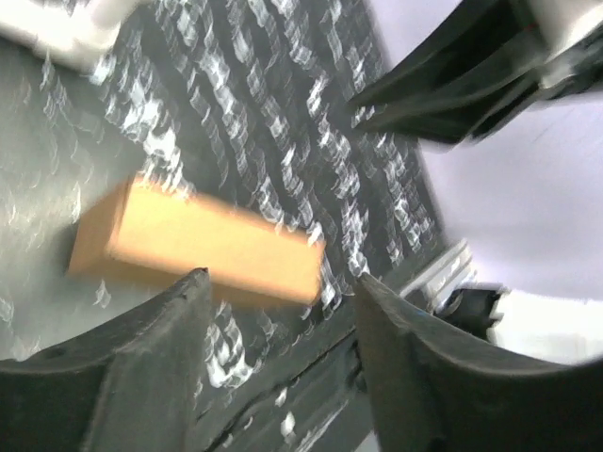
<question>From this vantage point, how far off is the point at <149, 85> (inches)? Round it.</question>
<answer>Roughly 15 in</answer>
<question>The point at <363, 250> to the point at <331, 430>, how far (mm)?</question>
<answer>Roughly 237 mm</answer>
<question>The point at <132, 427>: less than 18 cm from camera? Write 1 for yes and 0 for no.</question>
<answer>1</answer>
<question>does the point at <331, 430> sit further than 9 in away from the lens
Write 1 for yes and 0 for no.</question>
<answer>1</answer>
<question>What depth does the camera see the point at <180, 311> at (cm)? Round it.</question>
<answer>Roughly 11 cm</answer>
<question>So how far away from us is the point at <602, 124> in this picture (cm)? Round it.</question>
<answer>Roughly 60 cm</answer>
